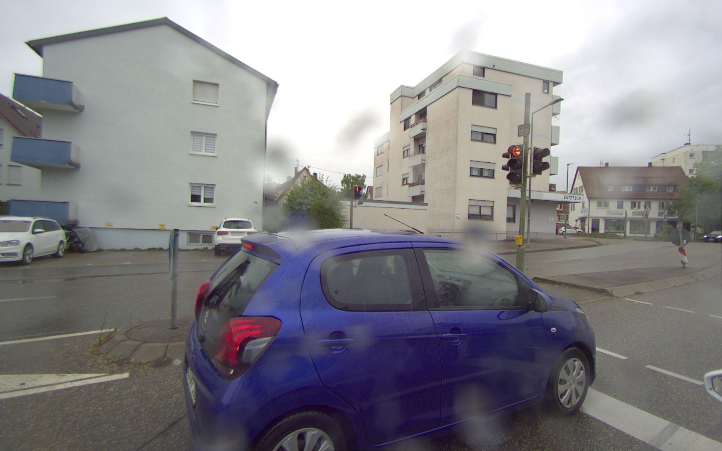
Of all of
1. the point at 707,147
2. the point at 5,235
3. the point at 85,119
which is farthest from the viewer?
the point at 707,147

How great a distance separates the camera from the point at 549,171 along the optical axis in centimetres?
3546

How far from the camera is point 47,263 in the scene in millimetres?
11157

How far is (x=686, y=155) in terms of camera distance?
6777 cm

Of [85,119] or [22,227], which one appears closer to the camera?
[22,227]

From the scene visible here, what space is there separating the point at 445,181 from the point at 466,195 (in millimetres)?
2095

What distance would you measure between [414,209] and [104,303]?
53.9 ft

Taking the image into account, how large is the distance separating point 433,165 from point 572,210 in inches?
2174

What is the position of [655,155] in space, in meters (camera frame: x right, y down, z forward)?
(60.29, -14.44, 76.50)

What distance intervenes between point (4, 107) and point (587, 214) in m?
80.5

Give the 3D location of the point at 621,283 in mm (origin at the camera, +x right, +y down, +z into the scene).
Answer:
(6020, 1250, 8655)

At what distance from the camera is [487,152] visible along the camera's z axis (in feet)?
99.4

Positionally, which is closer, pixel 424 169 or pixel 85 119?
pixel 85 119

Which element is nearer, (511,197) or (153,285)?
(153,285)

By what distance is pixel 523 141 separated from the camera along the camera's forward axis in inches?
311

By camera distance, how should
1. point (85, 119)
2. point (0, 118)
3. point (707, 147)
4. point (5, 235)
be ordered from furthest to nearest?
point (707, 147)
point (0, 118)
point (85, 119)
point (5, 235)

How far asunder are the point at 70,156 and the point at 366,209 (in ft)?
46.8

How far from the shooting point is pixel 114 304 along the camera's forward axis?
18.4 meters

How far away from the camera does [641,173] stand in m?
69.0

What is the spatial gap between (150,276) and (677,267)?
868 inches

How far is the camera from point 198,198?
1983cm

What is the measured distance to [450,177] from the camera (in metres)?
29.6

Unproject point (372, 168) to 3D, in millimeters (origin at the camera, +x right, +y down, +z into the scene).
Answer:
(1239, -8094, 52026)
